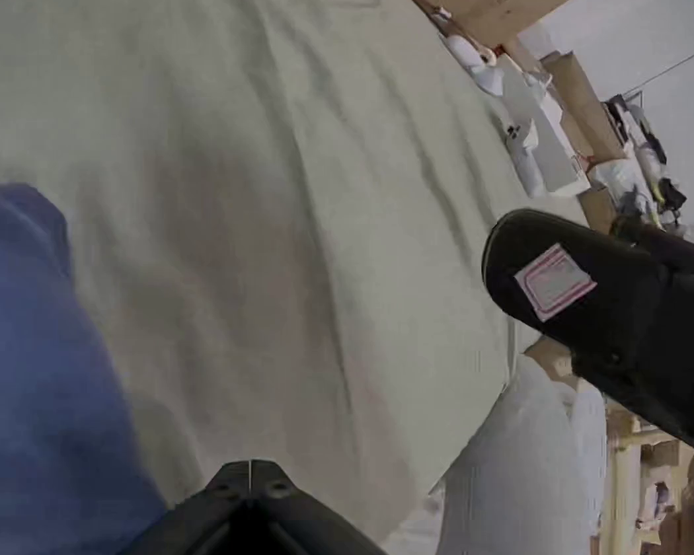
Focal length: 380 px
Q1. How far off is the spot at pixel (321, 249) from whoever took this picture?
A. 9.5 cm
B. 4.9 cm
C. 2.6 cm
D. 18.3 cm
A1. D

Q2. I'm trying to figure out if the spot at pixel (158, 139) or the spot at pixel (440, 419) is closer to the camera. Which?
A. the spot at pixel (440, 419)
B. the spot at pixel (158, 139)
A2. B

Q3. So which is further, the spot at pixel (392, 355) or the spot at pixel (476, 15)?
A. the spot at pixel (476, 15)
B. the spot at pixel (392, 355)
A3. A

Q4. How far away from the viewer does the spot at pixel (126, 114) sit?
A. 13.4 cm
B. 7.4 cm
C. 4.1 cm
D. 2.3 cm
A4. A

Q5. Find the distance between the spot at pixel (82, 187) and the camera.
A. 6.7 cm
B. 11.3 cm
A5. B

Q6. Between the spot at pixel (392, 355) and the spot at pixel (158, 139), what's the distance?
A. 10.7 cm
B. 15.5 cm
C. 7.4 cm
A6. B

